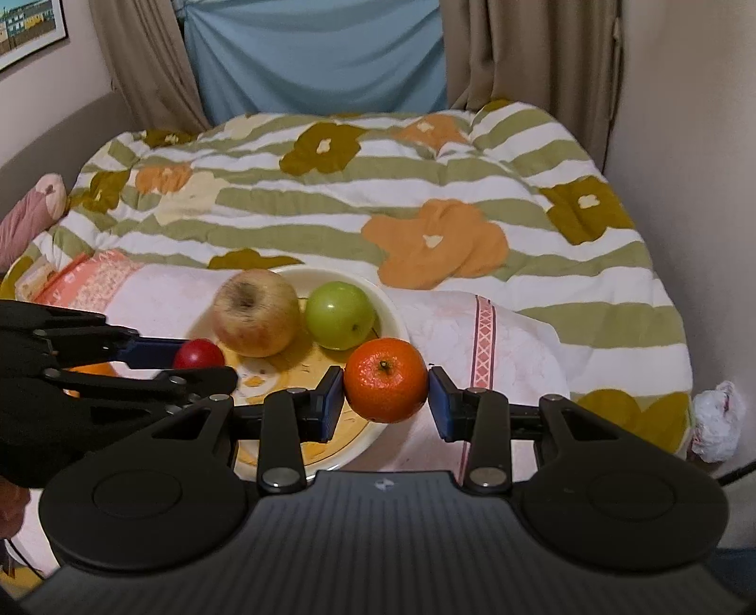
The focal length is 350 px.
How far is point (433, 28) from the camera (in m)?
1.056
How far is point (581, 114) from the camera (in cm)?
103.1
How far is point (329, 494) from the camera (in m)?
0.054
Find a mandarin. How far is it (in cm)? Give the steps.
Pixel: (385, 379)
Endpoints: (384, 338), (387, 423)
Apparent size = √((387 - 384)² + (423 - 338)²) = 85 px
Physical size ≈ 3.3 cm
Distance from the camera = focal length · physical size / apparent size = 350 · 3.3 / 85 = 13.6 cm
